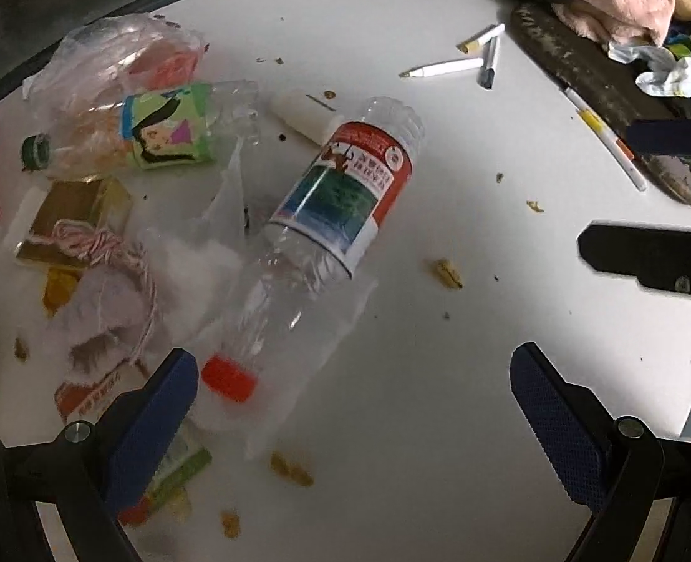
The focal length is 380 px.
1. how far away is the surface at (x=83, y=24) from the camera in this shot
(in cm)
~33.2 centimetres
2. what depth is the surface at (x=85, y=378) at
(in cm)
~19.5 centimetres
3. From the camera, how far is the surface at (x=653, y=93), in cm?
~36.6 centimetres
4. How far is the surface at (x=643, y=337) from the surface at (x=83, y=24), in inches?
~29.2 inches
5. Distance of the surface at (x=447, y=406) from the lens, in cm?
~24.5 centimetres
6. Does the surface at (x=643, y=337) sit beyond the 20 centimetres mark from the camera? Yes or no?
yes
